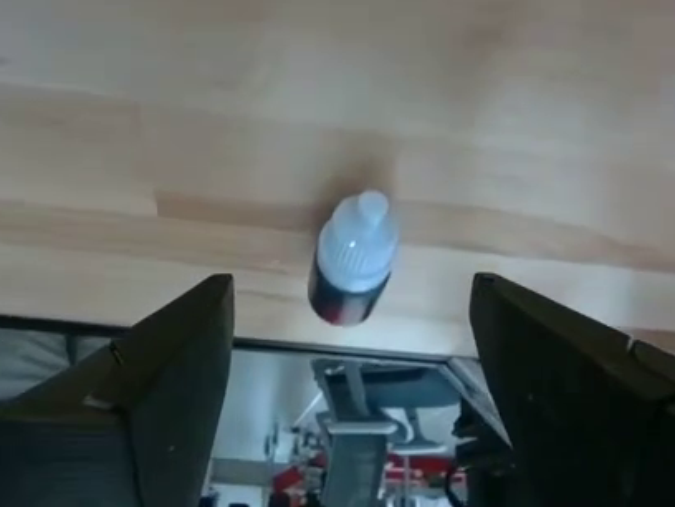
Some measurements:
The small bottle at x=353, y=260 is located 10mm from the end effector's fingertips.
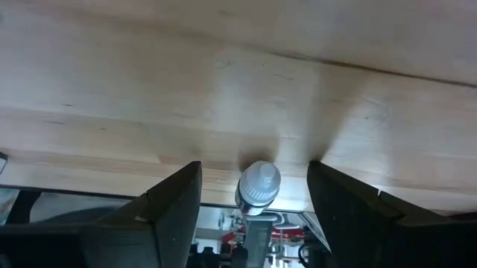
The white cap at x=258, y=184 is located 10mm from the end effector's fingertips.
